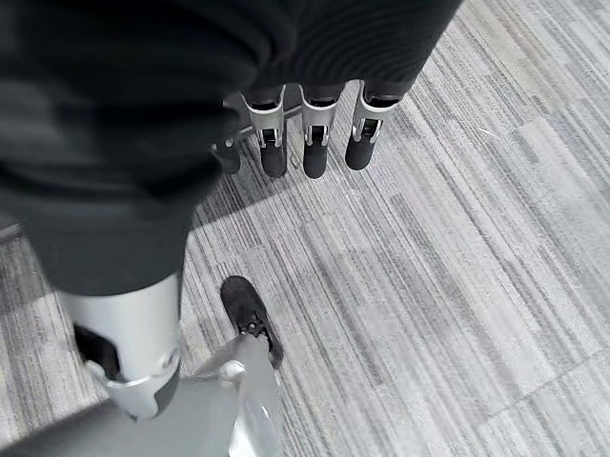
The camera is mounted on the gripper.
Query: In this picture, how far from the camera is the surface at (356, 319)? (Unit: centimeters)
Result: Depth: 58.2 centimeters.
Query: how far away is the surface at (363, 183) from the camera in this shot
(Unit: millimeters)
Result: Roughly 650 millimeters.
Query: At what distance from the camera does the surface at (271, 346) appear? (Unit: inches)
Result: Estimated at 22.6 inches.
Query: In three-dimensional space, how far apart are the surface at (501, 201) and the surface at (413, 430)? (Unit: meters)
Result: Roughly 0.487 meters.
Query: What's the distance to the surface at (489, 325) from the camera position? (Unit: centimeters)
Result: I'd say 57.1 centimeters.
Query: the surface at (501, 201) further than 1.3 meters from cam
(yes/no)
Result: No
